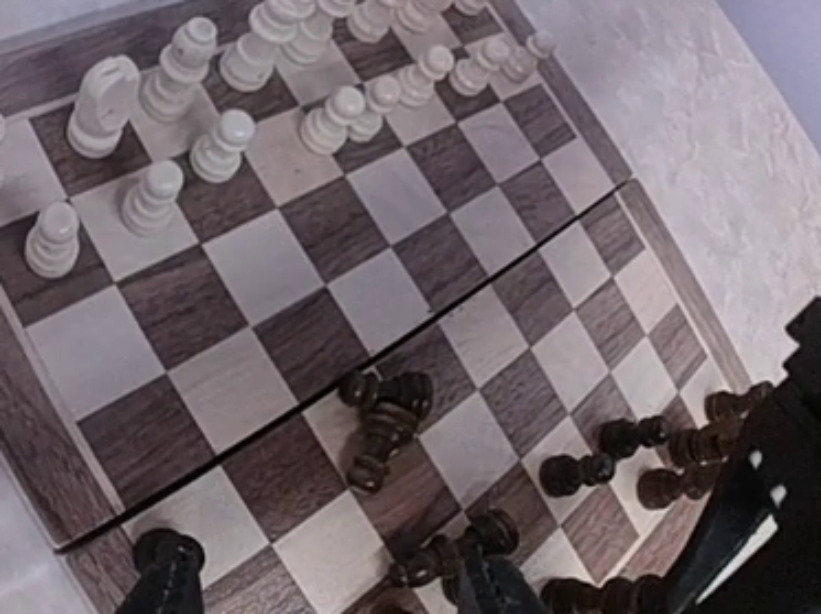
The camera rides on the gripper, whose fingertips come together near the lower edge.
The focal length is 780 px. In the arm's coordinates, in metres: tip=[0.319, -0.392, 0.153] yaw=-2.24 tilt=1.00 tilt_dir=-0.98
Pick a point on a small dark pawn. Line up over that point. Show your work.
Small dark pawn: at (564, 476)
Going straight down, the gripper lands at: (123, 582)
Offset right in the image ~ 0.143 m
Offset up in the image ~ 0.032 m
Image right, in the arm's axes = (cos(yaw), sin(yaw)) = (cos(-2.24), sin(-2.24)) = (-0.620, -0.784)
Image up, in the arm's axes = (-sin(yaw), cos(yaw)) = (0.784, -0.620)
Move = offset right * image right + offset up * image up = 0.143 * (-0.620, -0.784) + 0.032 * (0.784, -0.620) = (-0.064, -0.132) m
Target = tip + move = (0.319, -0.392) + (-0.064, -0.132) = (0.255, -0.524) m
Length of the move = sqrt((-0.064)**2 + (-0.132)**2) = 0.147 m
Lined up to begin with (within 0.02 m)? 0.147 >= 0.02, so no
